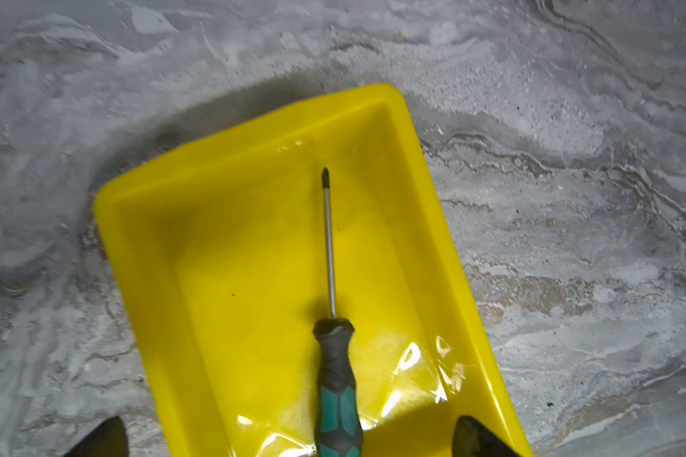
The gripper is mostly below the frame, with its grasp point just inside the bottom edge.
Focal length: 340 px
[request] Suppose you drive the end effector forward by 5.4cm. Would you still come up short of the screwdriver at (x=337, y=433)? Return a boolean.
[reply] true
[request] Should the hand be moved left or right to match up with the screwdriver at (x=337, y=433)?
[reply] Going by the photo, right.
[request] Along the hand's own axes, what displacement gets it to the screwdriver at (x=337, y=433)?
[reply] Move the gripper 3.0cm to the right, 10.7cm down and 8.4cm forward.
